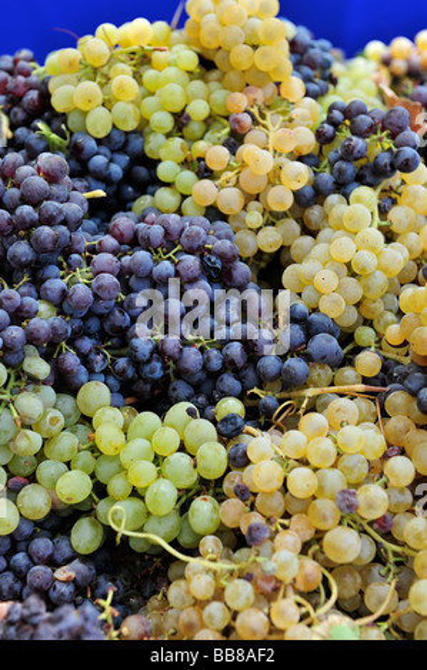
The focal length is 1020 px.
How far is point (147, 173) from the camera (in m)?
0.570
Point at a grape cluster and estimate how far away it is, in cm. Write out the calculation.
Location: (310, 60)
Endpoints: (287, 22), (324, 94)
Size in the image = sqrt((324 - 287)**2 + (94 - 22)**2) = 81 px
Physical size ~ 4.8 cm
Depth = focal length * physical size / size in the image = 1020 * 4.8 / 81 = 60.4 cm
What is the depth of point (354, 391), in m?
0.477
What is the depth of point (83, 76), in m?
0.560
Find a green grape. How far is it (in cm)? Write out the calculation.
Location: (204, 515)
Endpoints: (204, 496), (204, 533)
Size in the image = 533 - 496 = 37 px
Physical size ~ 1.6 cm
Depth = focal length * physical size / size in the image = 1020 * 1.6 / 37 = 44.1 cm
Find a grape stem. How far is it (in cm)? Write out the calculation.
Location: (167, 546)
Endpoints: (109, 521), (266, 559)
Size in the image = sqrt((266 - 109)**2 + (559 - 521)**2) = 162 px
Physical size ~ 6.8 cm
Depth = focal length * physical size / size in the image = 1020 * 6.8 / 162 = 42.8 cm
